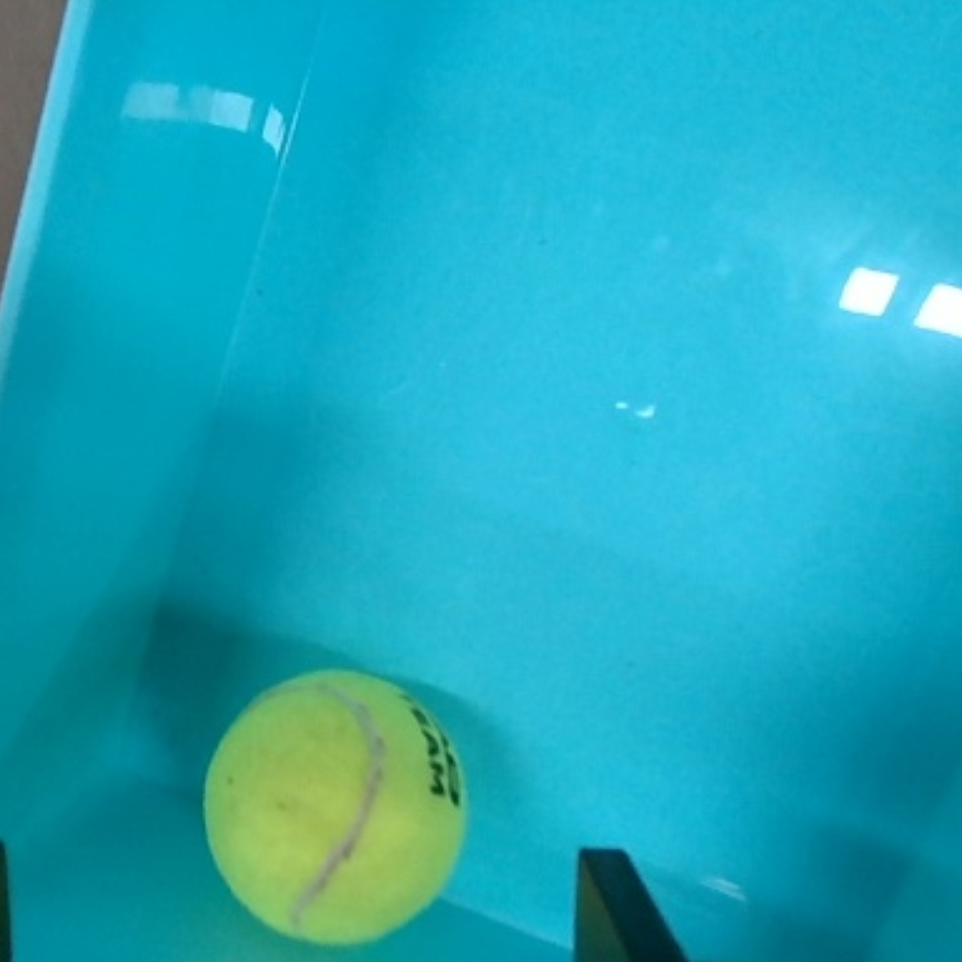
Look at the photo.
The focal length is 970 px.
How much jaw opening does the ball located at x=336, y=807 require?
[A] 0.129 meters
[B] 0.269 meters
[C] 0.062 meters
[C]
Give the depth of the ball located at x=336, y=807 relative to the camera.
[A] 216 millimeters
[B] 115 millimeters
[A]
